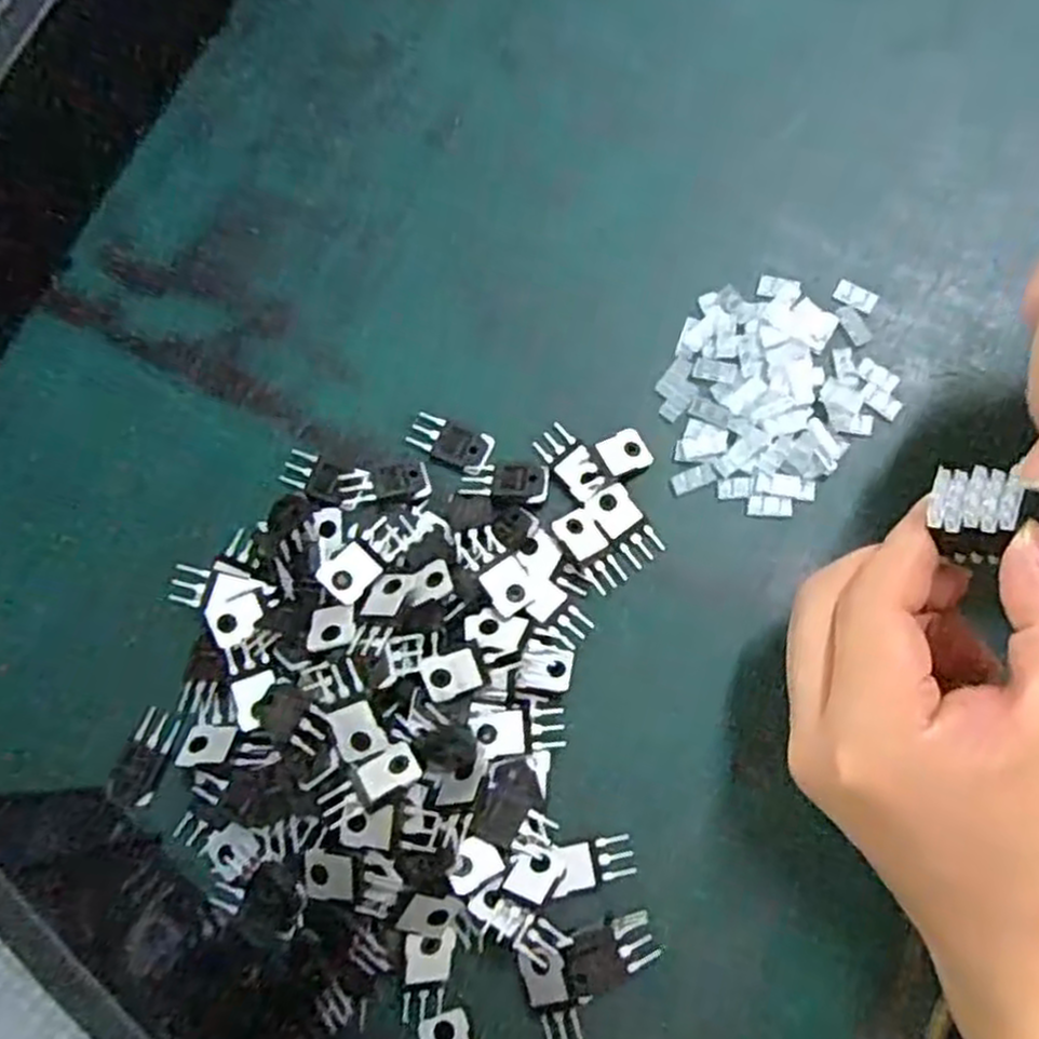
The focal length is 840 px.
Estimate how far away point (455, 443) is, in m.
0.309
